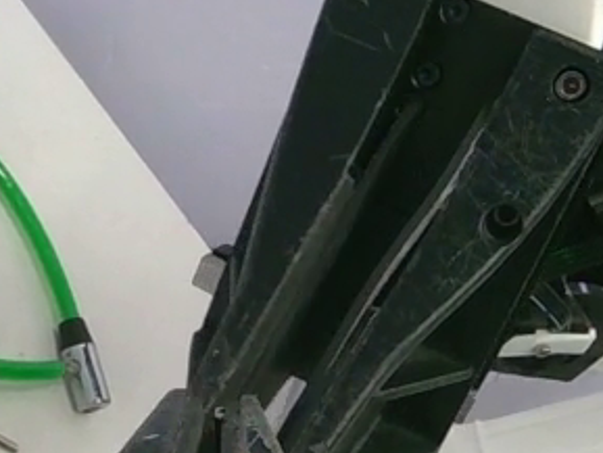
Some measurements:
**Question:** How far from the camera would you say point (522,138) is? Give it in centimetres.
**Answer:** 19.1 cm

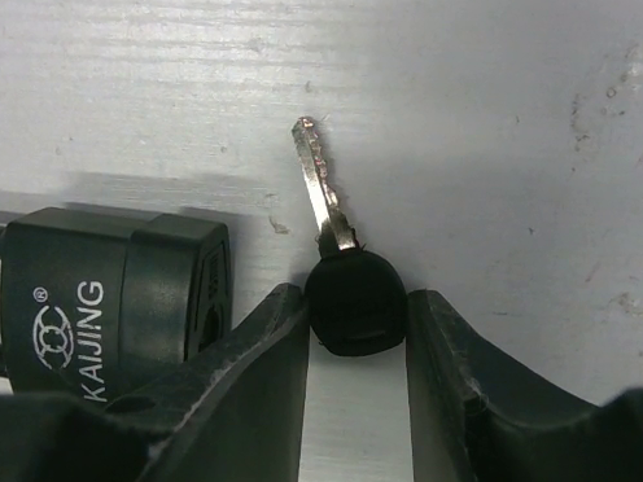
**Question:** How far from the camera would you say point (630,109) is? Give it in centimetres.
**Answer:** 12.7 cm

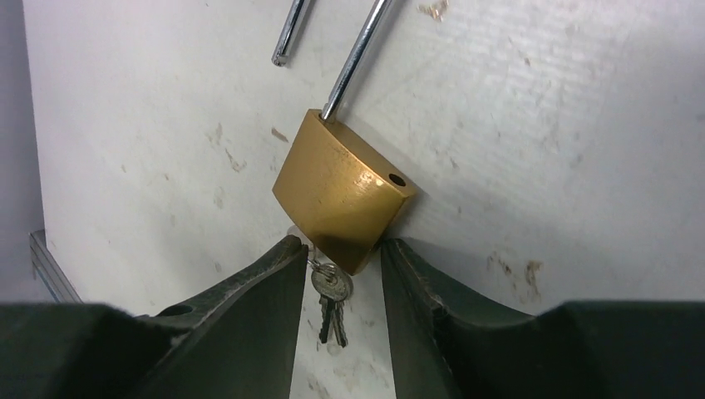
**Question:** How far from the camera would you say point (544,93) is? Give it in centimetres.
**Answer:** 10.8 cm

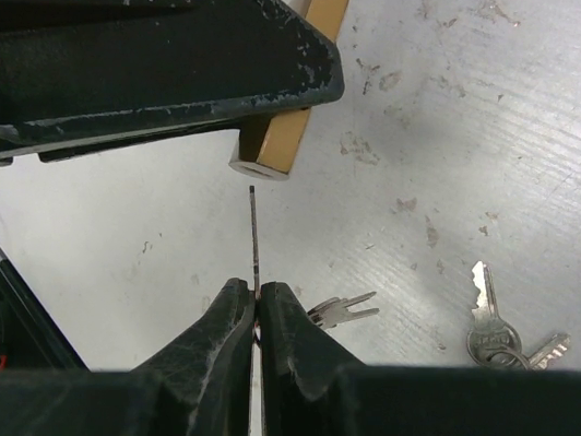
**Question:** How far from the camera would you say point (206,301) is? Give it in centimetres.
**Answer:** 27.0 cm

